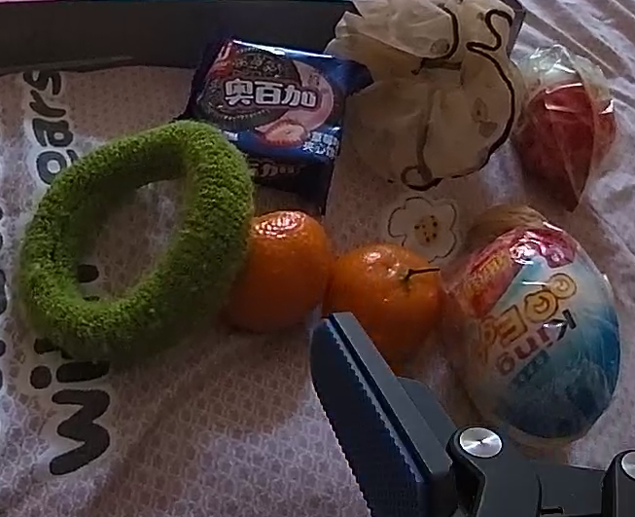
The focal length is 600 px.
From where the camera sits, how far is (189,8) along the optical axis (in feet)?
0.756

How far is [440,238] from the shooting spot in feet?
0.759

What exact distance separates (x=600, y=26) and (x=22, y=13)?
0.406m

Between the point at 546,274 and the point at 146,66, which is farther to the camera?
the point at 146,66

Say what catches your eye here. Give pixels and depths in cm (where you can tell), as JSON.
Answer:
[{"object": "cream drawstring pouch", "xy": [426, 88], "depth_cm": 23.3}, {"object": "blue cookie packet", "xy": [270, 107], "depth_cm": 21.1}, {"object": "wrapped red ball", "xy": [562, 127], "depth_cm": 23.8}, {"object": "shallow dark box", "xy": [37, 41], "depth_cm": 21.9}, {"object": "green fuzzy ring", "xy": [134, 240]}, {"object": "egg-shaped snack pack", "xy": [538, 336], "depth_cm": 16.0}]

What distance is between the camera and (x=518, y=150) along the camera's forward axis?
26.4 cm

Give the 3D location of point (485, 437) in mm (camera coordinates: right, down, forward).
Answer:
(27, 28, 88)

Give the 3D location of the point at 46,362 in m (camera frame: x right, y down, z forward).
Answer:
(-0.076, 0.032, 0.160)

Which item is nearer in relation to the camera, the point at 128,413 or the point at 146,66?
the point at 128,413

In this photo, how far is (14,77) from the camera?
0.714ft

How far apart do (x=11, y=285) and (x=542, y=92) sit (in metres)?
0.223

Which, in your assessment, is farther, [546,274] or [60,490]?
[546,274]

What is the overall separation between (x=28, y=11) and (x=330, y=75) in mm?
125

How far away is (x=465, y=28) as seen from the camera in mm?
226

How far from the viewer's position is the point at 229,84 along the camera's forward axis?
0.211 m

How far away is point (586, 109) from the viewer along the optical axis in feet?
0.762

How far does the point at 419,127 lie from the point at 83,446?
0.526ft

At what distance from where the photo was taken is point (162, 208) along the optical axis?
201 millimetres
